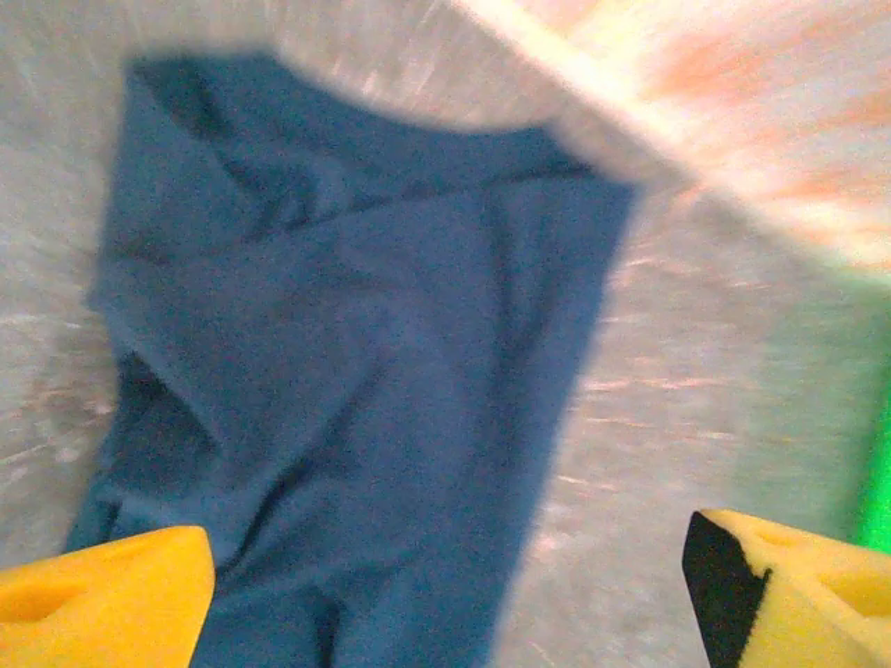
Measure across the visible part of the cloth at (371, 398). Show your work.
Actual size ≈ 21.9 cm
Endpoints: (107, 327), (552, 447)
Apparent size = √((552 − 107)² + (447 − 327)²) = 461 px
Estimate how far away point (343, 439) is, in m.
0.242
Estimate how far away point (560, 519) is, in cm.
31.0
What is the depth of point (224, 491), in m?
0.219
